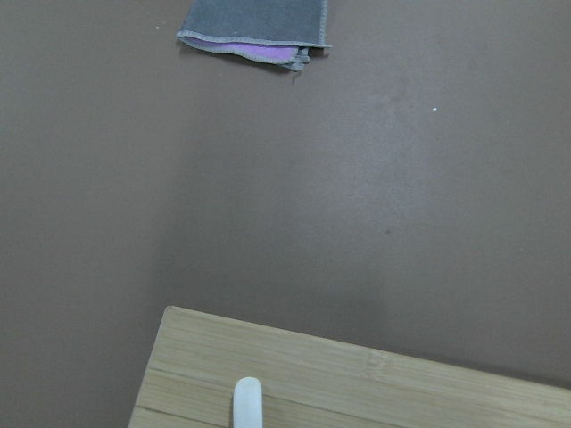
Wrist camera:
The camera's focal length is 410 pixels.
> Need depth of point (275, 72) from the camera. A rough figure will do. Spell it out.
fifteen inches
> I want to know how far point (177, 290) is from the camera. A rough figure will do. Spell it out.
twelve inches
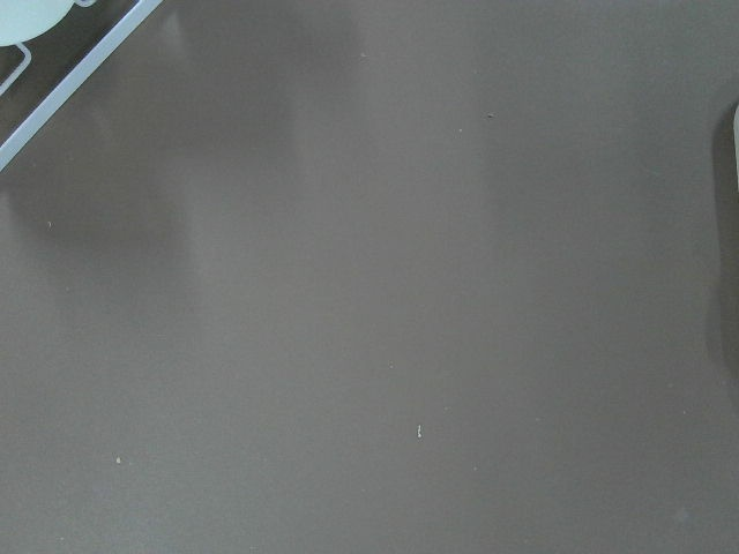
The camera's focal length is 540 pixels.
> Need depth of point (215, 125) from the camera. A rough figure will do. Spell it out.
thirteen inches
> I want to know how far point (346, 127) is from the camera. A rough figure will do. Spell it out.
thirteen inches
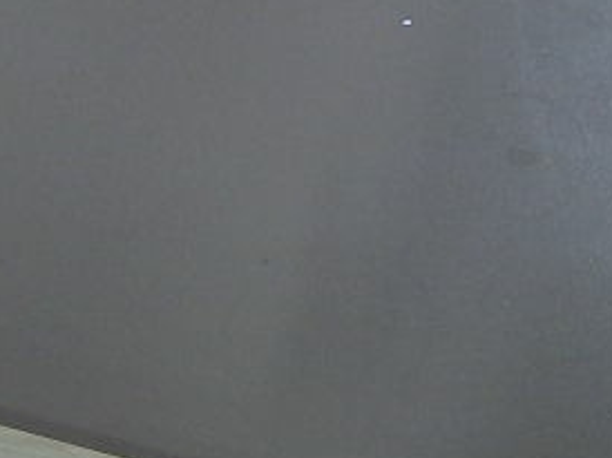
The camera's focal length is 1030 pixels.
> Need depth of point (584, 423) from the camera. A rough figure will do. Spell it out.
fifteen inches
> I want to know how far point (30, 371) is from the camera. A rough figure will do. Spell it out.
seventeen inches
